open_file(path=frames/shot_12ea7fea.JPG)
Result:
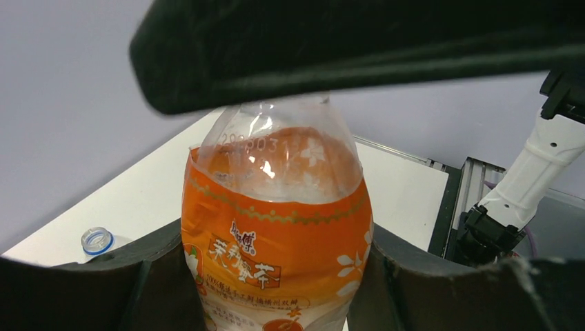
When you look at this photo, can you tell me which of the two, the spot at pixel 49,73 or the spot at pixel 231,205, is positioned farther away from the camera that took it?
The spot at pixel 49,73.

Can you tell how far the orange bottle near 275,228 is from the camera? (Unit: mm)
Roughly 70 mm.

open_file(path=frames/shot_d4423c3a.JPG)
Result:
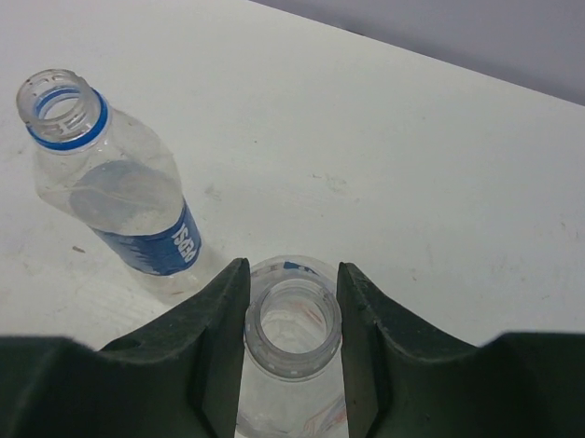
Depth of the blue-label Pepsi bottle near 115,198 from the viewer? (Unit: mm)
Roughly 195 mm.

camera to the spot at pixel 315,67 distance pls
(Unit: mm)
Roughly 462 mm.

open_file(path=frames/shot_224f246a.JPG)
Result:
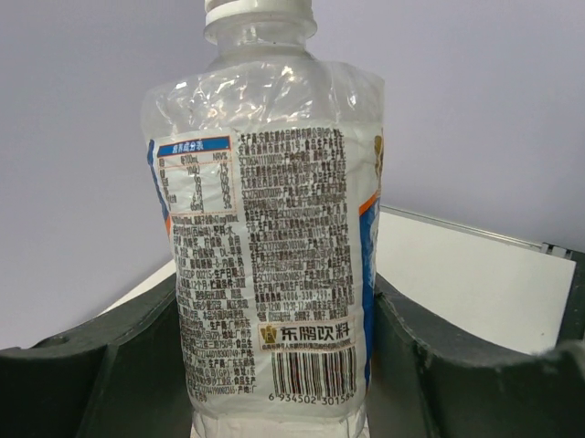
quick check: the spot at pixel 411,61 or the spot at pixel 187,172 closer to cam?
The spot at pixel 187,172.

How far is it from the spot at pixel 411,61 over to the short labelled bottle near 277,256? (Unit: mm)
Roughly 779 mm.

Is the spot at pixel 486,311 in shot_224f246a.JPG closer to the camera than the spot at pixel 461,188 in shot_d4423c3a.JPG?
No.

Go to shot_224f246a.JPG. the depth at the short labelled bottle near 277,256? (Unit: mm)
Roughly 86 mm.

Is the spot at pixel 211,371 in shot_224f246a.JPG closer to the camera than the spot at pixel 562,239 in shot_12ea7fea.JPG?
Yes.

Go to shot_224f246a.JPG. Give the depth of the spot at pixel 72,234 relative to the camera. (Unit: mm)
Roughly 671 mm.

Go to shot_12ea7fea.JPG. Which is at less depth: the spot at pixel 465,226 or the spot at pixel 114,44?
The spot at pixel 465,226.

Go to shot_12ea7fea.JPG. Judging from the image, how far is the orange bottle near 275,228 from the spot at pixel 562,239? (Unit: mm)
Roughly 795 mm.

